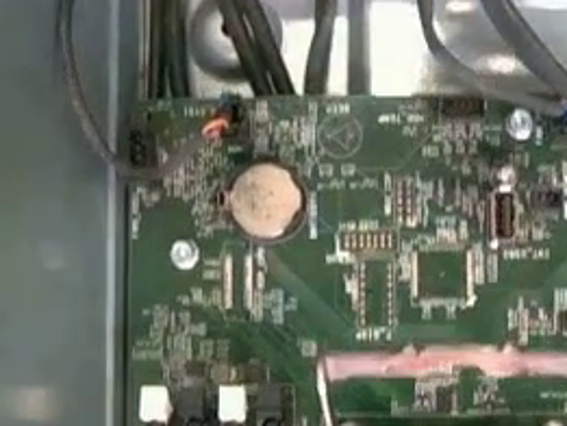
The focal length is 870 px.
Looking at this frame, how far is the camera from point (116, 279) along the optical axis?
0.800ft

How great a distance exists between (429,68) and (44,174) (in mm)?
115

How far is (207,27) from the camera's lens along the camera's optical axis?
0.269 meters

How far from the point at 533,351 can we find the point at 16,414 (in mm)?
130

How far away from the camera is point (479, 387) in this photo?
0.756 ft

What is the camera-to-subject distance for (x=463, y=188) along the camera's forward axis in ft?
0.778

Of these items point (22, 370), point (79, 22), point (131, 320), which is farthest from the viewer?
point (131, 320)

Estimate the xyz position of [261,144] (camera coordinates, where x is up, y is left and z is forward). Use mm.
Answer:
(19, 5, 247)

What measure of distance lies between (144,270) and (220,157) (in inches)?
1.50

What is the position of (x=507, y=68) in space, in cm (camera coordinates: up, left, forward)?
(4.3, -6.6, 25.1)

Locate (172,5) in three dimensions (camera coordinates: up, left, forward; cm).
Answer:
(6.2, 3.2, 26.9)

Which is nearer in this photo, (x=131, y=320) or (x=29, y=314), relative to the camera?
(x=29, y=314)

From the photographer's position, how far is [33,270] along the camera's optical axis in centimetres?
19.6

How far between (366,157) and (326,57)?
3.7cm

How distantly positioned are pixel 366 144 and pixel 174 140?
5.4 cm

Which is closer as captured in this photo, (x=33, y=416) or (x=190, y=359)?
(x=33, y=416)

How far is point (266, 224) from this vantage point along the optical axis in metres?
0.238

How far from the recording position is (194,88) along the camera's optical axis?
10.57 inches

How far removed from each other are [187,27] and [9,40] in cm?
9.0

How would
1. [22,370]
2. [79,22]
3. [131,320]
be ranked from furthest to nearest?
[131,320], [79,22], [22,370]

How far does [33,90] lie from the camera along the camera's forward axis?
0.651 ft

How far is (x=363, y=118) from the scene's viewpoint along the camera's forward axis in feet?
0.799
